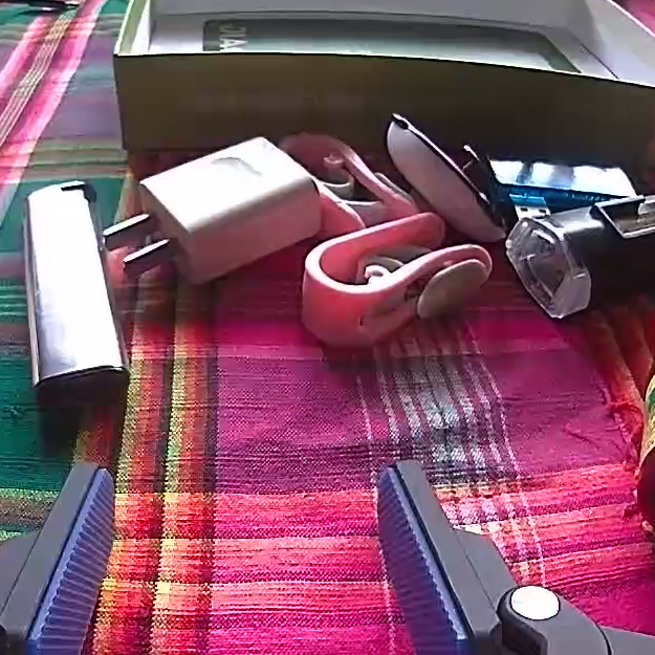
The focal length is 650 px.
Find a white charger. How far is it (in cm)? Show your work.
Pixel: (236, 210)
Endpoints: (134, 248), (309, 173)
Size in the image = √((309 - 134)² + (248 - 173)²) = 190 px
Actual size ≈ 5.2 cm
Distance = focal length × actual size / size in the image = 650 × 5.2 / 190 = 17.8 cm
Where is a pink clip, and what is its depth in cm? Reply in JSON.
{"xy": [383, 273], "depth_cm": 15.2}
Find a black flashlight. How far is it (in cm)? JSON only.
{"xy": [603, 241], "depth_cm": 15.5}
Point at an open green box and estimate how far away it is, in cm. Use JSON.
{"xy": [414, 94], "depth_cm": 20.3}
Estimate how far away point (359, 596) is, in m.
0.112
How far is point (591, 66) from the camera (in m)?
0.289
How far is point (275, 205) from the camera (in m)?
0.168
